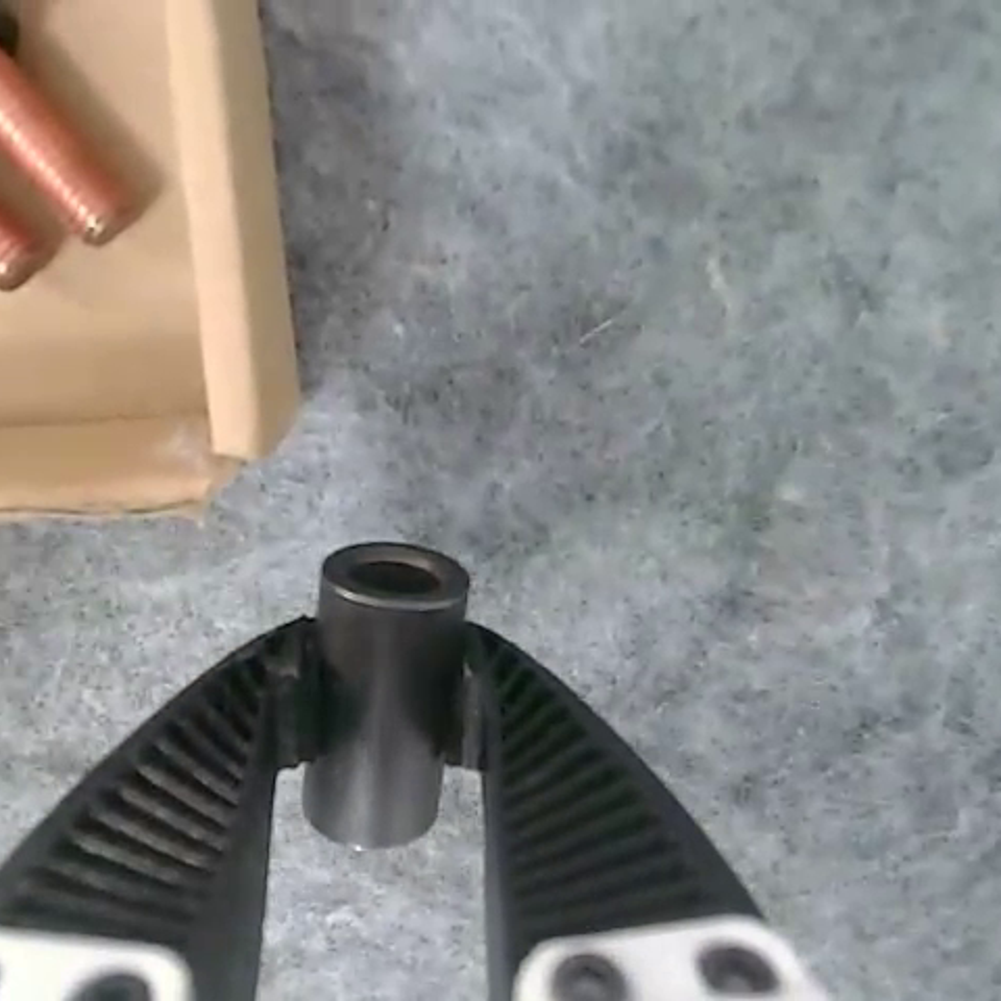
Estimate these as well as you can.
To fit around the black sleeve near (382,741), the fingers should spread 0.02 m.
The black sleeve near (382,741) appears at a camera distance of 0.12 m.
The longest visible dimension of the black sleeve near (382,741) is 0.04 m.
